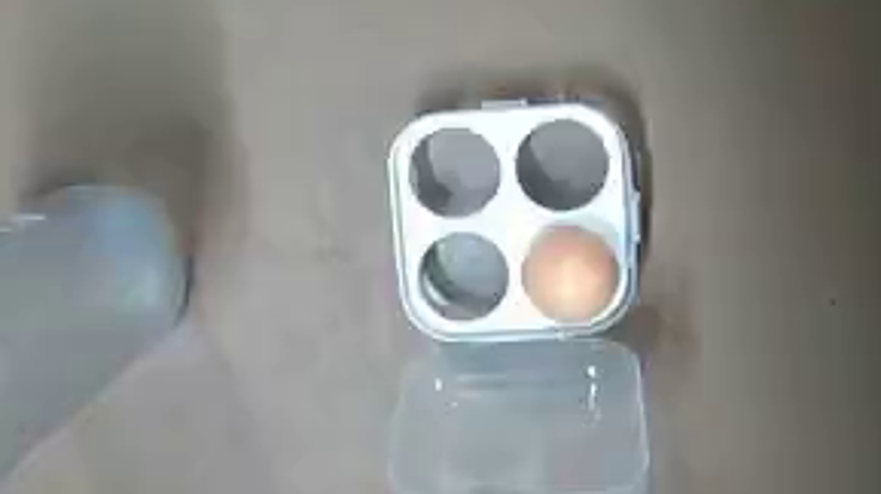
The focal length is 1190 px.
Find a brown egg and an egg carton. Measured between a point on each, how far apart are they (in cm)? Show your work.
Brown egg: at (568, 266), depth ≈ 51.1 cm
Egg carton: at (489, 175), depth ≈ 53.0 cm
Gap in the image plane ≈ 5.4 cm
Depth gap = 53.0 − 51.1 = 1.9 cm
Distance = √(gap in the image plane² + depth gap²) = √(5.4² + 1.9²) = 5.7 cm
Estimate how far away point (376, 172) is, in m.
0.55
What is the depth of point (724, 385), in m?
0.56
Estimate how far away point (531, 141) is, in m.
0.52
